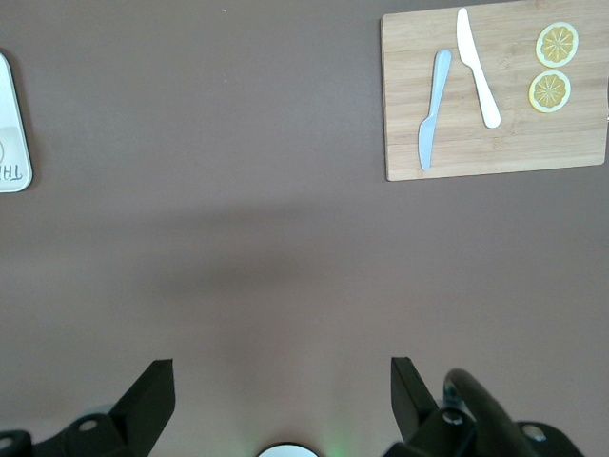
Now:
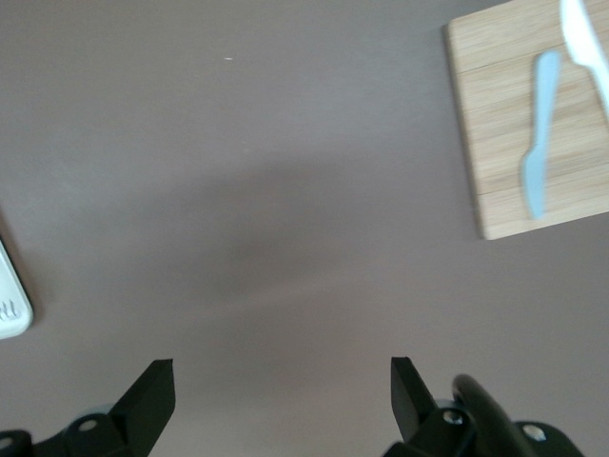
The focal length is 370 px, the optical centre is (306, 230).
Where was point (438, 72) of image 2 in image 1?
[371, 50]
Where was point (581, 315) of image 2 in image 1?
[450, 253]
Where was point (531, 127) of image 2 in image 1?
[428, 102]
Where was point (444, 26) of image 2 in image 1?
[380, 19]
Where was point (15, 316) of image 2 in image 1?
[17, 178]
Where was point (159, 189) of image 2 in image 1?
[154, 97]
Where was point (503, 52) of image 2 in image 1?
[416, 45]
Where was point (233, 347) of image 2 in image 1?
[186, 234]
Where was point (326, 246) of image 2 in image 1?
[271, 164]
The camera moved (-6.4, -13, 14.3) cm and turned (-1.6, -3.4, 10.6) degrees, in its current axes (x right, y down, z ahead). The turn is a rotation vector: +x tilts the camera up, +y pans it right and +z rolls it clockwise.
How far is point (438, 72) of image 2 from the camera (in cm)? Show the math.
In image 1: (371, 50)
Lens distortion: small
Without the rotation = (371, 50) rotated by (1.6, 3.4, -10.6) degrees = (359, 24)
Parallax in x = 359 - 438 = -79 px
Pixels from centre = 359 - 306 = 53 px
Depth = (focal length × move right - pixels from centre × move ahead) / parallax = (370 × (-6.4) - 53 × 14.3) / (-79) = (-2368 - 757.9) / (-79) = -3125.9 / (-79) = 39.6 cm
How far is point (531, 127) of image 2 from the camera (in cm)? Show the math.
In image 1: (428, 102)
Lens distortion: small
Without the rotation = (428, 102) rotated by (1.6, 3.4, -10.6) degrees = (427, 65)
Parallax in x = 427 - 531 = -104 px
Pixels from centre = 427 - 306 = 121 px
Depth = (focal length × move right - pixels from centre × move ahead) / parallax = (370 × (-6.4) - 121 × 14.3) / (-104) = (-2368 - 1730.3) / (-104) = -4098.3 / (-104) = 39.4 cm
